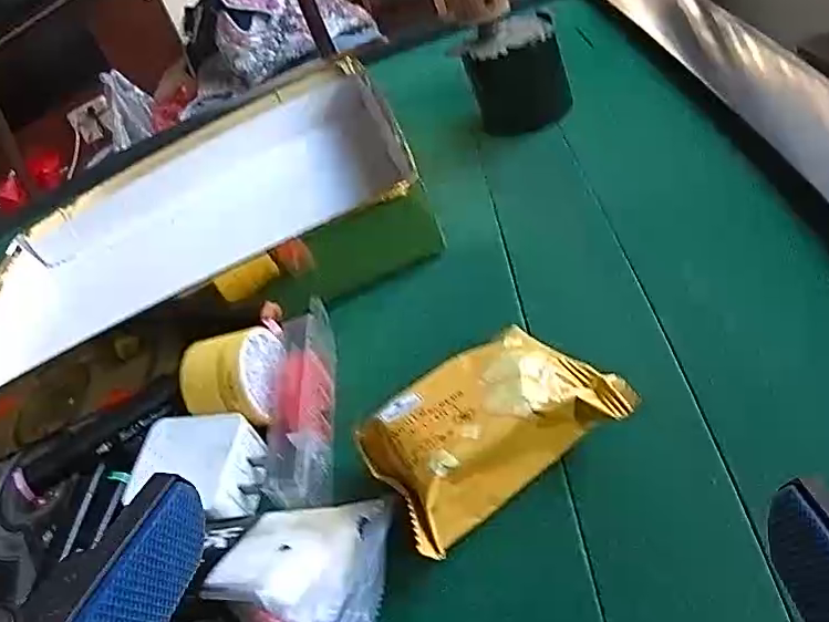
If the robot picked up the white pouch, it would carry it to the dark jar by moving it to the right in the frame.
The horizontal direction the yellow packet must move in the image to reach the white pouch is left.
depth from camera, the dark jar vs the yellow packet: farther
Considering only the image's vertical axis, the way the white pouch lies from the yellow packet is down.
The vertical direction in the picture that takes the dark jar to the white pouch is down.
